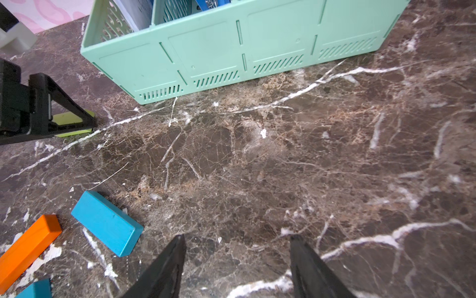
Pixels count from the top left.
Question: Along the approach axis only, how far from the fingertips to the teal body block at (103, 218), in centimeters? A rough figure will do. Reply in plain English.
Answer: The fingertips would draw even with the teal body block at (103, 218) after a forward move of 7 cm.

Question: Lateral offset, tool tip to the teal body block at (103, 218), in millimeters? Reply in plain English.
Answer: Lining my fingers up with the teal body block at (103, 218) takes a sideways move of 152 mm to the left.

